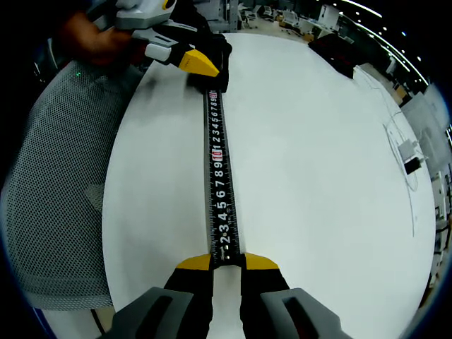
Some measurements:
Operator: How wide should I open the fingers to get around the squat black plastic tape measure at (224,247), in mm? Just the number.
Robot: 21
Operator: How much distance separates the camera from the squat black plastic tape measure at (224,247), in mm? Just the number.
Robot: 109
